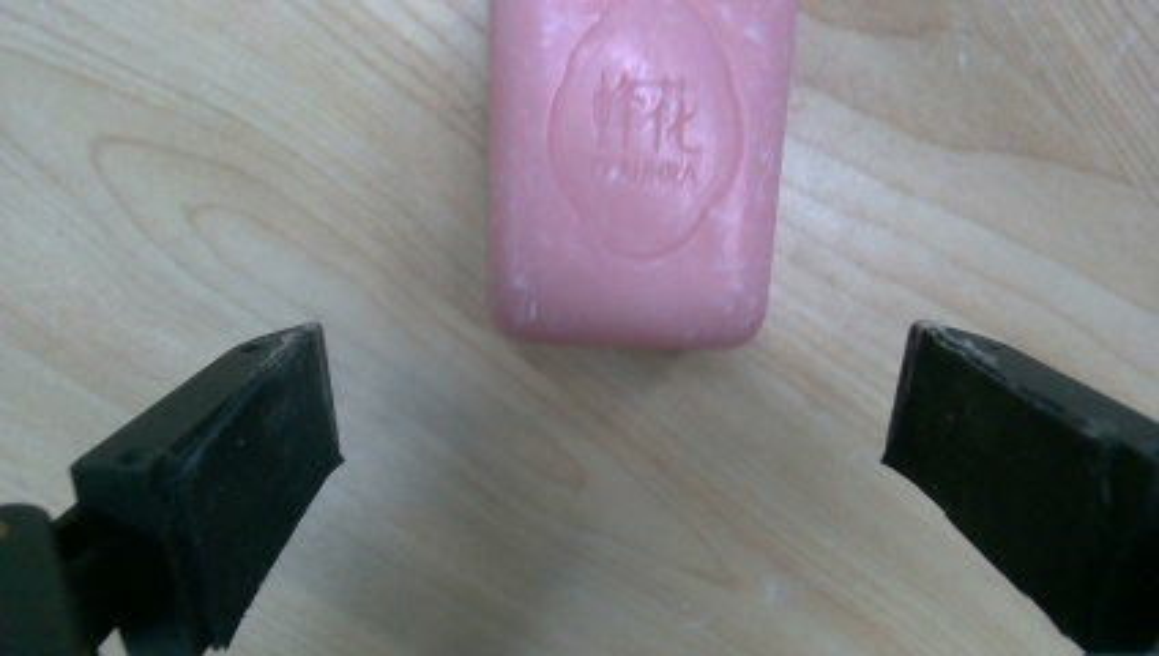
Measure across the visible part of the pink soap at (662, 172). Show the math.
True size ≈ 4.8 cm
Edge pixels: (492, 170), (777, 175)
Size in the image = √((777 - 492)² + (175 - 170)²) = 285 px
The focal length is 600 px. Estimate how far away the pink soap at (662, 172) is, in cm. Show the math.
Distance = focal length · true size / size in the image = 600 · 4.8 / 285 = 10.1 cm
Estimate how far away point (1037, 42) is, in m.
0.127
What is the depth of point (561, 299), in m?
0.101
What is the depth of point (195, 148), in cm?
12.0
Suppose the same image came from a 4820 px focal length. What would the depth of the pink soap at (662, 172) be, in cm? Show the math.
Distance = focal length · true size / size in the image = 4820 · 4.8 / 285 = 81.2 cm
